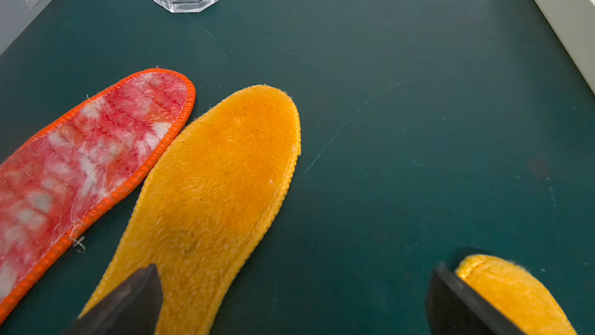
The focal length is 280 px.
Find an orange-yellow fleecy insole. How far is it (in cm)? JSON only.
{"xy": [216, 184], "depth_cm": 16.2}
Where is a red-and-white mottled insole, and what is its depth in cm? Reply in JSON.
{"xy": [79, 167], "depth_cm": 16.3}
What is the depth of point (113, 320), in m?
0.07
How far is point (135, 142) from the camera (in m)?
0.18
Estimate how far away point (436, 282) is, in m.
0.09
